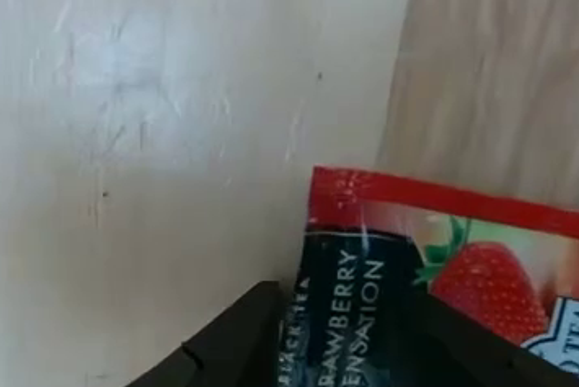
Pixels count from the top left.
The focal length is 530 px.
What lateral and vertical jog brings the TCP onto the line toward the red strawberry sachet @ (563, 276), in centimetres? A rough figure will do. Spell it out. four centimetres right, one centimetre up
